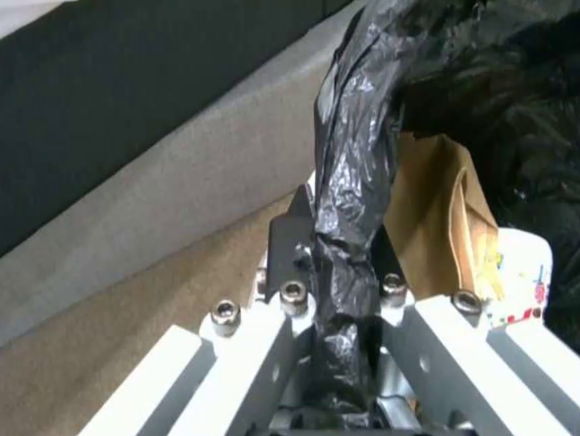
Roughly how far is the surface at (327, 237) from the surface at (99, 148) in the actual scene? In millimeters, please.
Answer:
245 millimeters
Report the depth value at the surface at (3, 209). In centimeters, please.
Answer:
23.9 centimeters
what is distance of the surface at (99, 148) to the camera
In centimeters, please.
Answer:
27.1 centimeters
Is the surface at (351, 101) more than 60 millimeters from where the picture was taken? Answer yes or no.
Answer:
Yes
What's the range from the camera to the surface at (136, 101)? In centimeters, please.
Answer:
27.5 centimeters
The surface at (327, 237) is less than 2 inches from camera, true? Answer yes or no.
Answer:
No
